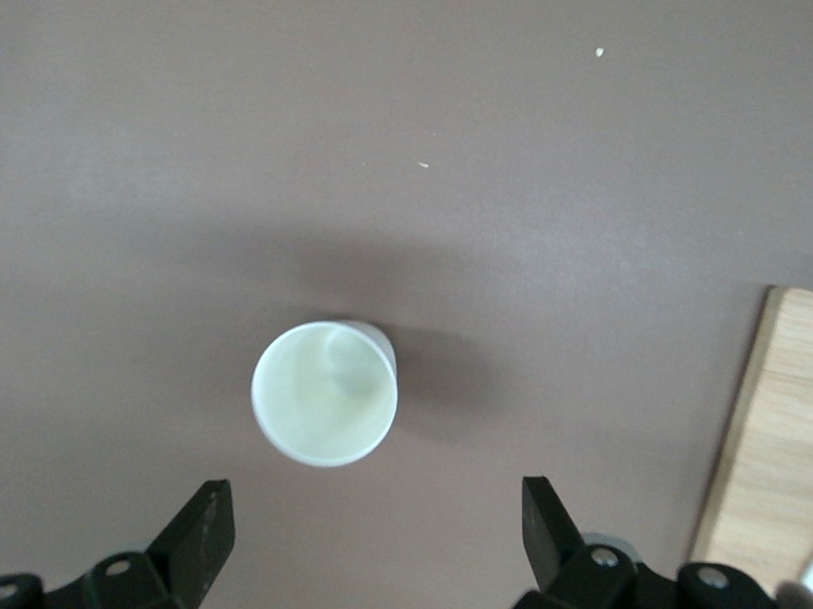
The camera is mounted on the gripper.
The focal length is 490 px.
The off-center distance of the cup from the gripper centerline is two inches to the left.
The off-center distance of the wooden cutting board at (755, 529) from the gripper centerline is nine inches to the right.
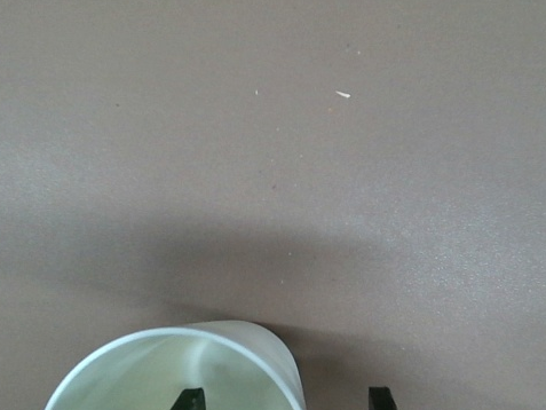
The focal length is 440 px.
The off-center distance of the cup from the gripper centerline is two inches to the left.
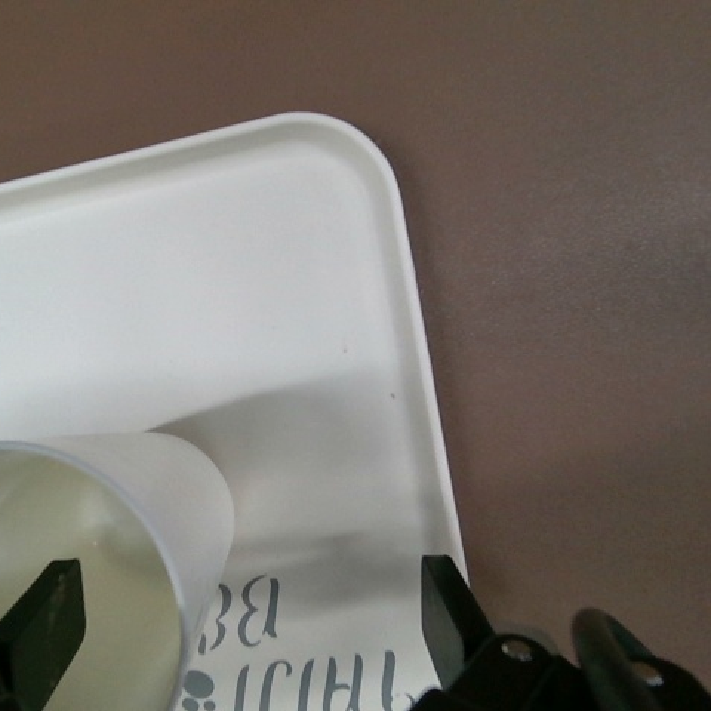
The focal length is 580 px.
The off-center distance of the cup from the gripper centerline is one inch to the left.
